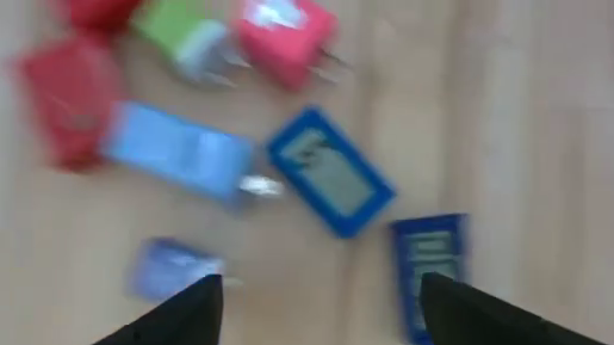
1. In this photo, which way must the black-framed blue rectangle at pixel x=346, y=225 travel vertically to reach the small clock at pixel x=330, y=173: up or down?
Up
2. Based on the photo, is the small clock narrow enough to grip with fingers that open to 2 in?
Yes
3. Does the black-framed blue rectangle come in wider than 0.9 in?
Yes
